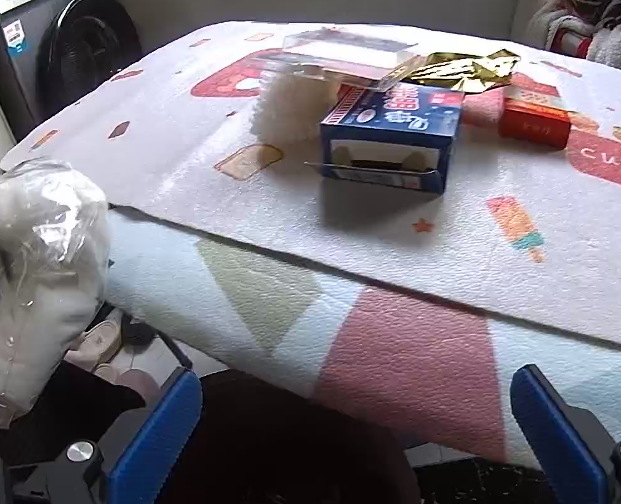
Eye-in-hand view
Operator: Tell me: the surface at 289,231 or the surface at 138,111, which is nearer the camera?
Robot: surface at 289,231
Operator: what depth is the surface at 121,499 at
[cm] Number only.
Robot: 6.2
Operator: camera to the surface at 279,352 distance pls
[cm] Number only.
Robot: 17.1
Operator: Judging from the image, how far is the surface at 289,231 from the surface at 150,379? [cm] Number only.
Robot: 63.7
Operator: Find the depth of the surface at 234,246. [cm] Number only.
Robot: 21.5
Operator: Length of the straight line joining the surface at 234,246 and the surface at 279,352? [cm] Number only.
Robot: 7.1
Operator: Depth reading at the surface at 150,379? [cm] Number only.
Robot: 70.3
